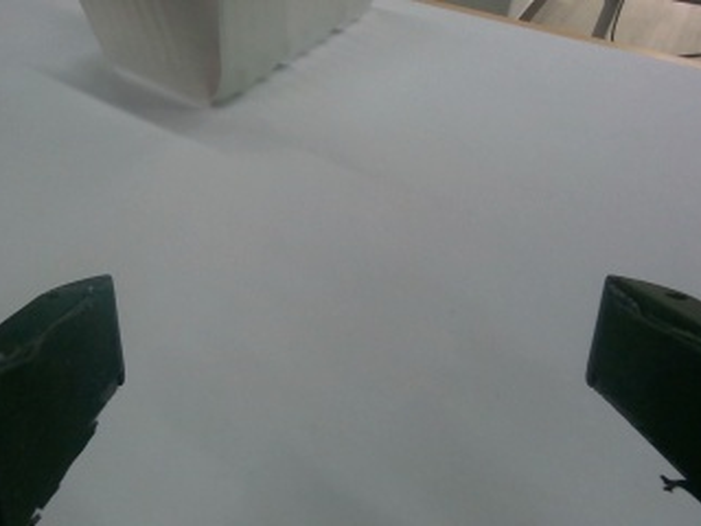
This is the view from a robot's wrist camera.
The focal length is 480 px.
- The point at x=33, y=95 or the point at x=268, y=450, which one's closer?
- the point at x=268, y=450
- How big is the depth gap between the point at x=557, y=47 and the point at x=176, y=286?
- 6.6 inches
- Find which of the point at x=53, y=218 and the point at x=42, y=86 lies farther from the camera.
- the point at x=42, y=86
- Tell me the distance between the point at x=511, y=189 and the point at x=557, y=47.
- 7.6 inches
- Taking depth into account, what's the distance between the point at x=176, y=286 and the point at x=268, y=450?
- 3.7 inches
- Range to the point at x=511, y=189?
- 10.8 inches
